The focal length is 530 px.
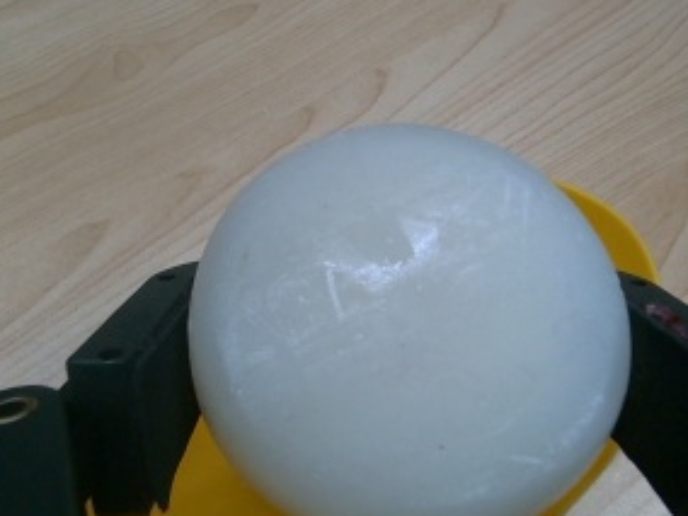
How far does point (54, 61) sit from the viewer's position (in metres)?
0.200

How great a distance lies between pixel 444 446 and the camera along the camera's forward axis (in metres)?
0.066

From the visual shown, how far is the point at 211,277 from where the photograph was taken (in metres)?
0.076

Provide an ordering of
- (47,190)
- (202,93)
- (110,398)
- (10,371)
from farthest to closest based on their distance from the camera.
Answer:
(202,93), (47,190), (10,371), (110,398)

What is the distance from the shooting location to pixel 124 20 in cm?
21.1

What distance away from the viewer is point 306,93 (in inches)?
7.82

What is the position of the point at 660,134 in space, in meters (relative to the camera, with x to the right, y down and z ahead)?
(0.119, -0.046, 0.198)

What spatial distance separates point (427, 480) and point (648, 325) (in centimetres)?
4.1

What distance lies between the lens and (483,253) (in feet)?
0.239

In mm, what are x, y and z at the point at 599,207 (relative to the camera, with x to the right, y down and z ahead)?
(55, -11, 112)

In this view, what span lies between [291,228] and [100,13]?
0.622 ft

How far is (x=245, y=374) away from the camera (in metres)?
0.070

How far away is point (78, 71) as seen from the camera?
198mm

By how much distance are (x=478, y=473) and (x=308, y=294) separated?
0.032 meters

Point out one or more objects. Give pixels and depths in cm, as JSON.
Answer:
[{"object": "white ball", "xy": [410, 333], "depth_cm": 7.0}, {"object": "yellow dish", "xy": [621, 236], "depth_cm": 10.3}]

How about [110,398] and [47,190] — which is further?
[47,190]

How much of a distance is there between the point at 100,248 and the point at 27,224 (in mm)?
26
